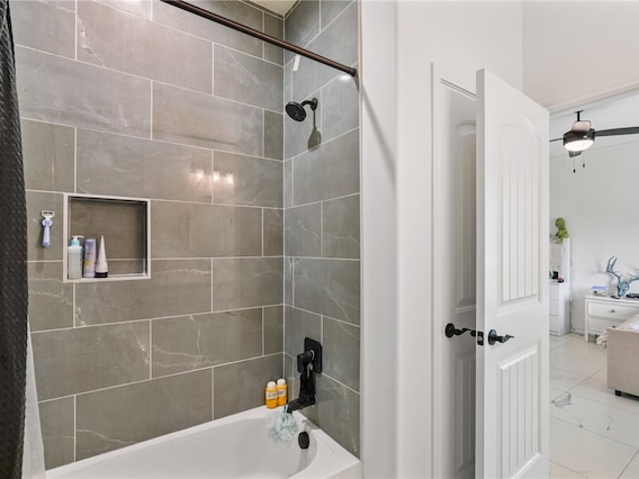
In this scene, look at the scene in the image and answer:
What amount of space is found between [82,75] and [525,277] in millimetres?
2189

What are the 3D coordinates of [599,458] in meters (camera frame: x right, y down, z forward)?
(1.83, 1.43, 2.23)

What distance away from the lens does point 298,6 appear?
1935mm

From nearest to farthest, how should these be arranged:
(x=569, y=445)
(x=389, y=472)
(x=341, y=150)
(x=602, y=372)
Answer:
1. (x=389, y=472)
2. (x=341, y=150)
3. (x=569, y=445)
4. (x=602, y=372)

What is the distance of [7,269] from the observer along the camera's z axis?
568mm

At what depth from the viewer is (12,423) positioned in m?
0.56

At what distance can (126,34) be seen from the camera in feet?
5.20

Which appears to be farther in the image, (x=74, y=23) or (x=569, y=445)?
(x=569, y=445)

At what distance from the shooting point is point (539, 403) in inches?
68.0

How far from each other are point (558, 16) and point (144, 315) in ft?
8.54

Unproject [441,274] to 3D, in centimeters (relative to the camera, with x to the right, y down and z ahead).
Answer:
(52, 15, 145)

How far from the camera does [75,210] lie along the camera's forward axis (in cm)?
149

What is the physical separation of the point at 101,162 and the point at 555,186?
20.5 ft

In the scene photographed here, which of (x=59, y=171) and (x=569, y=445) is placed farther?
(x=569, y=445)

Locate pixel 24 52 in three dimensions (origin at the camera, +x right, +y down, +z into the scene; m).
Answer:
(-1.18, -0.75, 1.37)

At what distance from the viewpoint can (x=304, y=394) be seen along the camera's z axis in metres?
1.75

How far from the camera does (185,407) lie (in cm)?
172

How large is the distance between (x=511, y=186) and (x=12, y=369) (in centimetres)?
169

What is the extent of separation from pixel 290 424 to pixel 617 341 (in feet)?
10.5

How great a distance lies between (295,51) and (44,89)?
105 cm

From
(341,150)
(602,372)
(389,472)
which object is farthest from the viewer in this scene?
(602,372)

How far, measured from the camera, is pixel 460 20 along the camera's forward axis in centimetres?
155
